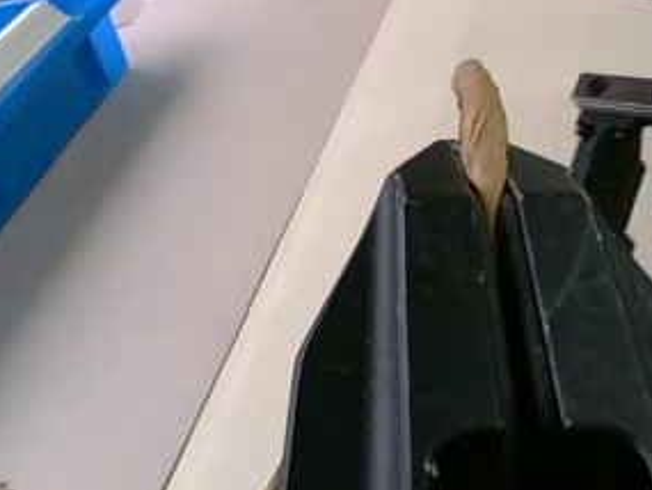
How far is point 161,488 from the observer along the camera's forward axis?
33.4cm

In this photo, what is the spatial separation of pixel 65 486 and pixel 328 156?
0.197 m

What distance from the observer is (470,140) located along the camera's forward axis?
3.49 inches

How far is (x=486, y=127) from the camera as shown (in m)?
0.090

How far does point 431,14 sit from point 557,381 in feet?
1.724

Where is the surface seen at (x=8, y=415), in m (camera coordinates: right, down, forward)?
(-0.129, 0.069, 0.394)

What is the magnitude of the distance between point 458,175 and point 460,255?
0.014 metres

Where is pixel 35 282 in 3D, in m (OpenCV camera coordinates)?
(-0.140, 0.017, 0.459)

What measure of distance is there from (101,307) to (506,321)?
37.6 centimetres

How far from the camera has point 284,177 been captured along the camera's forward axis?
46.2cm

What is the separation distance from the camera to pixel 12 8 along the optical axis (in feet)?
2.039

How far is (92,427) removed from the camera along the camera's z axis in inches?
14.57

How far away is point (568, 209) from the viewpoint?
7.7 centimetres

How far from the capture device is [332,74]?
531 mm

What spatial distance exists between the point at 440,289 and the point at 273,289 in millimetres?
332

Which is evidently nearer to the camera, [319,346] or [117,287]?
[319,346]

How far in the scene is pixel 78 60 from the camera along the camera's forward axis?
22.25 inches

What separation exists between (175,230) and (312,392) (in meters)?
0.397

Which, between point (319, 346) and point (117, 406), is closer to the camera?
point (319, 346)

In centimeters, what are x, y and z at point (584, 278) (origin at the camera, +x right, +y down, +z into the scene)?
(2.0, 0.3, 6.9)
